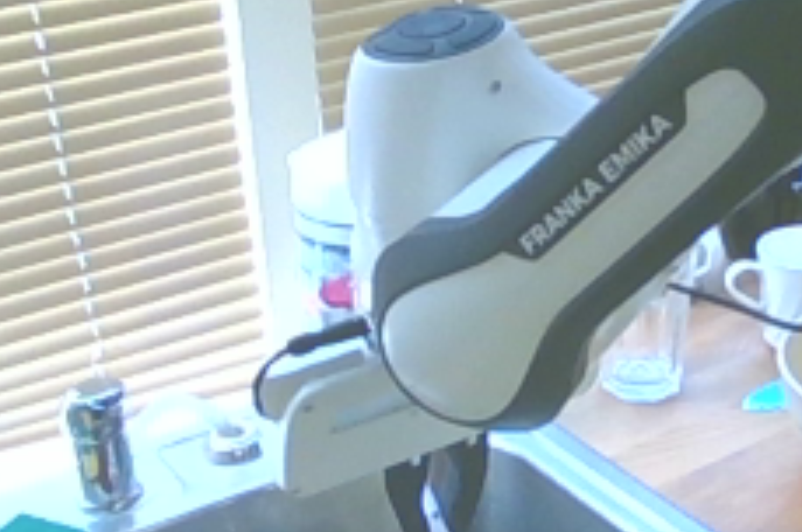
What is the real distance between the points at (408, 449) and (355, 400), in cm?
6.2
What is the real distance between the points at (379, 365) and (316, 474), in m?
0.072
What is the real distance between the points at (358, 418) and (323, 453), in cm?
2.7
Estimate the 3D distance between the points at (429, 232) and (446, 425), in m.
0.236
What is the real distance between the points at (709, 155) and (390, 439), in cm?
33.4
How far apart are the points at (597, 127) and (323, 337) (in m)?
0.264
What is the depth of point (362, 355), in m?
0.724
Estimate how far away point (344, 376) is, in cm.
71.7
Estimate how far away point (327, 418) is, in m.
0.727
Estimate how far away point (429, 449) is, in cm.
78.6
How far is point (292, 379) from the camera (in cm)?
71.6
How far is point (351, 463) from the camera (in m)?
0.753
